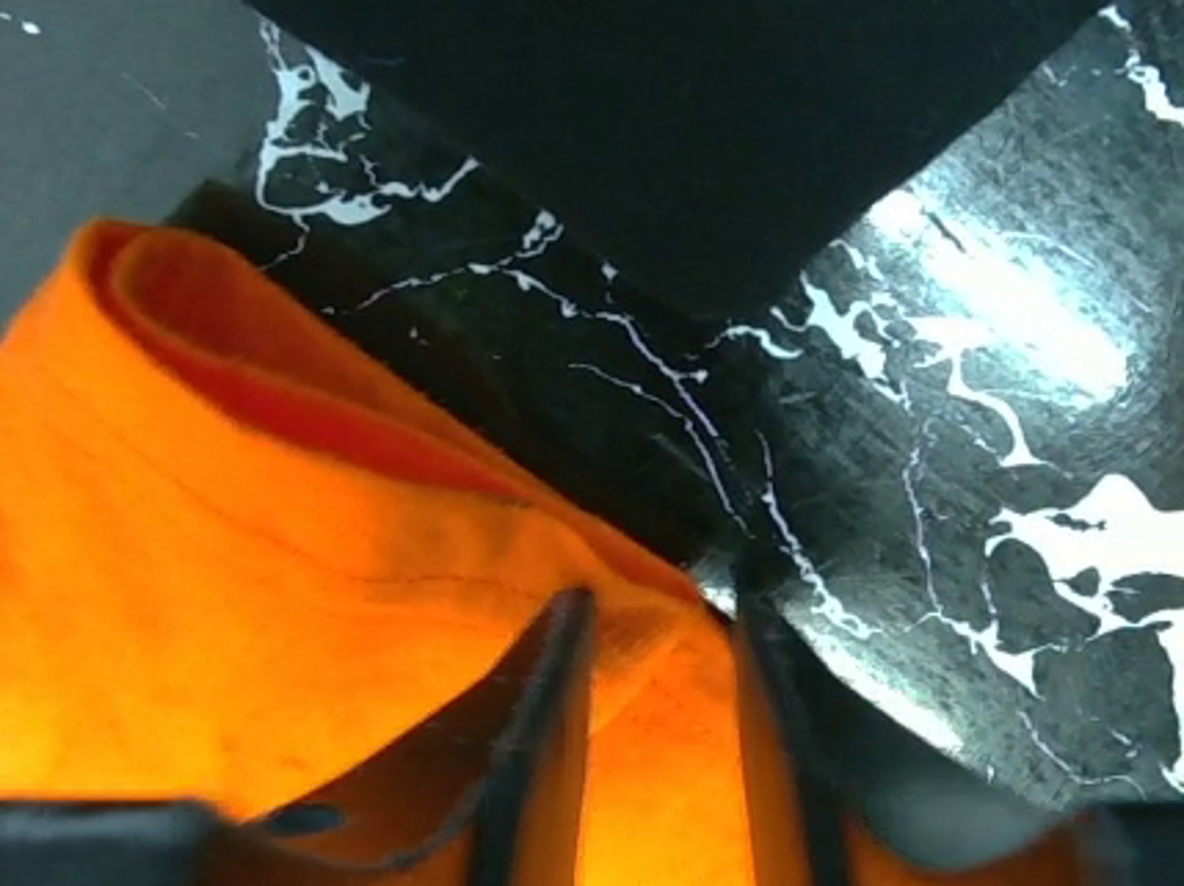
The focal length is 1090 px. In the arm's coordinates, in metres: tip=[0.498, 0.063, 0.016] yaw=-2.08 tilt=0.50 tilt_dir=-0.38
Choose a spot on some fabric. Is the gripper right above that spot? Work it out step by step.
Fabric: pixel (707, 26)
Going straight down, the gripper lands at: (660, 621)
Gap right in the image ≈ 0.008 m
Gap up in the image ≈ 0.076 m
Image right, in the arm's axes = (cos(yaw), sin(yaw)) = (cos(-2.08), sin(-2.08)) = (-0.487, -0.873)
Image up, in the arm's axes = (-sin(yaw), cos(yaw)) = (0.873, -0.487)
Move = gap right × image right + gap up × image up = 0.008 × (-0.487, -0.873) + 0.076 × (0.873, -0.487) = (0.062, -0.044) m
Target = tip + move = (0.498, 0.063) + (0.062, -0.044) = (0.560, 0.019) m
Distance to move = √(0.062² + (-0.044)²) = 0.076 m
Lined up (within 0.02 m)? 0.076 ≥ 0.02, so no
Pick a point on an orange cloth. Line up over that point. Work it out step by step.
Orange cloth: pixel (205, 558)
Going straight down, the gripper lands at: (660, 621)
Gap right in the image ≈ -0.056 m
Gap up in the image ≈ 0.014 m
Image right, in the arm's axes = (cos(yaw), sin(yaw)) = (cos(-2.08), sin(-2.08)) = (-0.487, -0.873)
Image up, in the arm's axes = (-sin(yaw), cos(yaw)) = (0.873, -0.487)
Move = gap right × image right + gap up × image up = -0.056 × (-0.487, -0.873) + 0.014 × (0.873, -0.487) = (0.039, 0.042) m
Target = tip + move = (0.498, 0.063) + (0.039, 0.042) = (0.537, 0.105) m
Distance to move = √(0.039² + 0.042²) = 0.057 m
Lined up already (within 0.02 m)? 0.057 ≥ 0.02, so no
